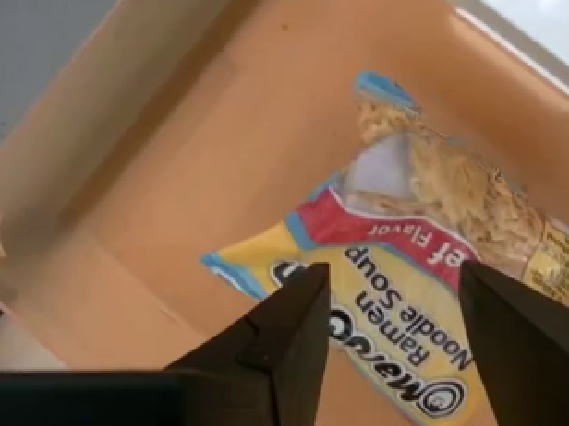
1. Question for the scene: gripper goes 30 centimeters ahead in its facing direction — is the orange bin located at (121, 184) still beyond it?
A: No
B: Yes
A
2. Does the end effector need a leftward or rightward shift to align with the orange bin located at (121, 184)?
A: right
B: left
B
